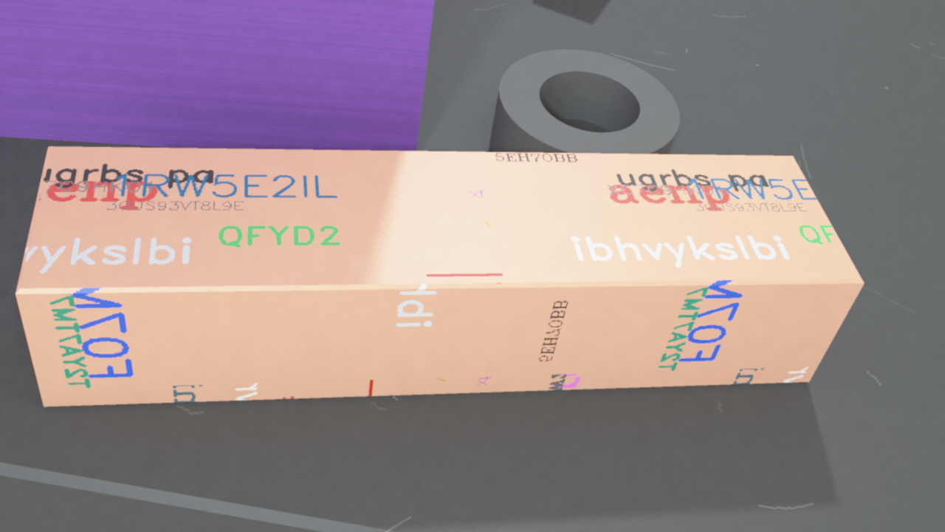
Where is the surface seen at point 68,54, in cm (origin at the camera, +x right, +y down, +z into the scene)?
(-11.2, -5.8, 28.9)

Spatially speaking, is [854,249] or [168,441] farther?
[854,249]

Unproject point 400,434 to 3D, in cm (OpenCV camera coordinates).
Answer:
(-1.7, 4.0, 25.0)

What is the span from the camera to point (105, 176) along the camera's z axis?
0.243 m

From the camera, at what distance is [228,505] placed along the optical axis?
23.1cm

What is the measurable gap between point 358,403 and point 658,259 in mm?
80

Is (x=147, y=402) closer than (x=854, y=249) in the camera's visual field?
Yes

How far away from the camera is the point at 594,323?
24.8 cm

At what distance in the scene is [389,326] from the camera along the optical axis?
239mm

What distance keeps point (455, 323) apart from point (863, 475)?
0.359 ft

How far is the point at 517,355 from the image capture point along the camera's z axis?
0.253 metres

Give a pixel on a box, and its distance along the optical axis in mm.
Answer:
(421, 273), 234 mm

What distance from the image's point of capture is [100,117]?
0.999 ft

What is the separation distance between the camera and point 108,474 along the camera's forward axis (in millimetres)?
232

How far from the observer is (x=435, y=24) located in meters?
0.382

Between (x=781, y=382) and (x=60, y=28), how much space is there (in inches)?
8.48

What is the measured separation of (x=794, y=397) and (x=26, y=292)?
0.618 ft

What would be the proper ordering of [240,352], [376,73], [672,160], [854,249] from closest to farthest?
[240,352]
[672,160]
[376,73]
[854,249]
